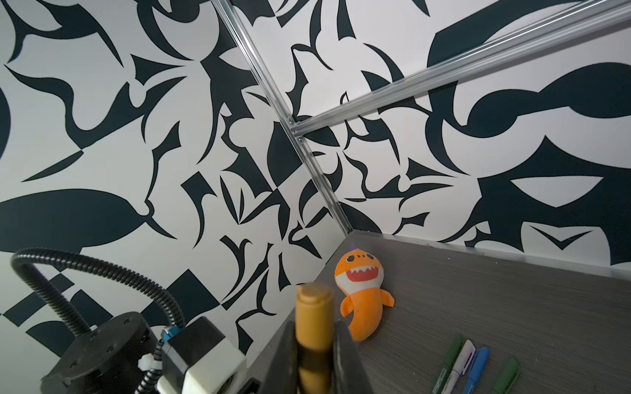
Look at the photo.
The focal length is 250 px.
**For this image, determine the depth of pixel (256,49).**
I'd estimate 720 mm.

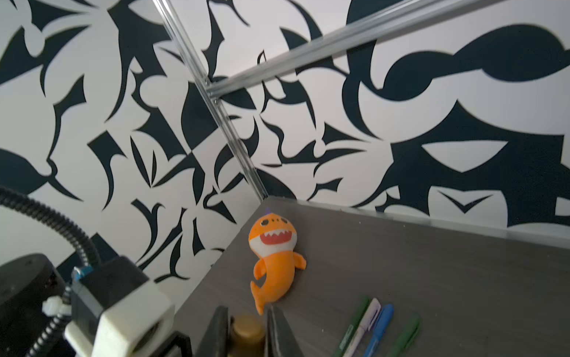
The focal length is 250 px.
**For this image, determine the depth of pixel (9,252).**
I'd estimate 433 mm.

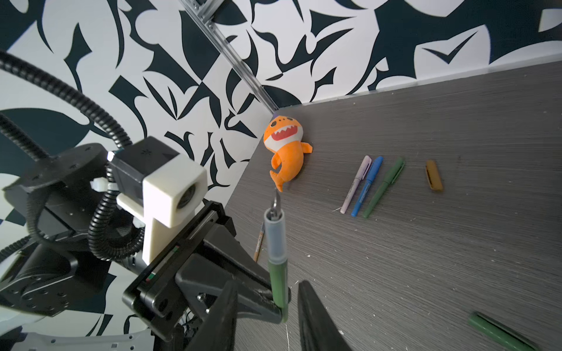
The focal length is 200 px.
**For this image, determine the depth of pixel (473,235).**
I'd estimate 288 mm.

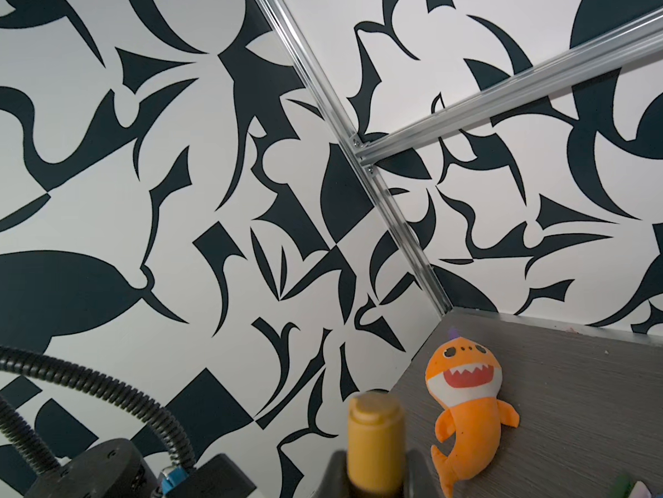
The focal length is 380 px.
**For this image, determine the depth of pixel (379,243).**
I'd estimate 855 mm.

